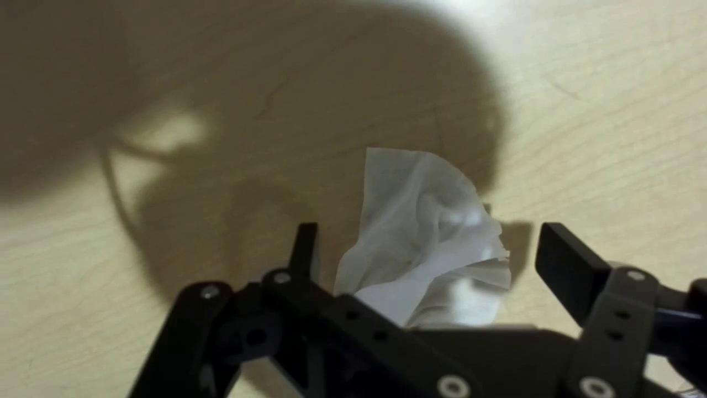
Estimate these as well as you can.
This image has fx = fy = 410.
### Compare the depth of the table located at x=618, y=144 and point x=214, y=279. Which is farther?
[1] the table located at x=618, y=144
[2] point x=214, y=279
[2]

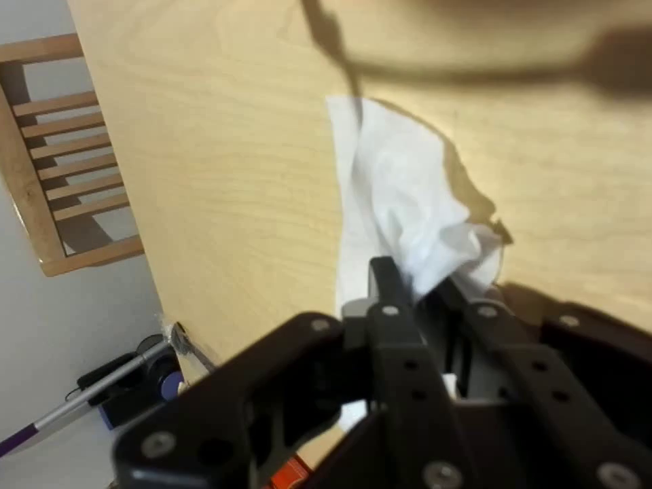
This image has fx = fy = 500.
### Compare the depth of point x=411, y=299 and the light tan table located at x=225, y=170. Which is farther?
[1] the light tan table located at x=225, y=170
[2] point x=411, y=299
[1]

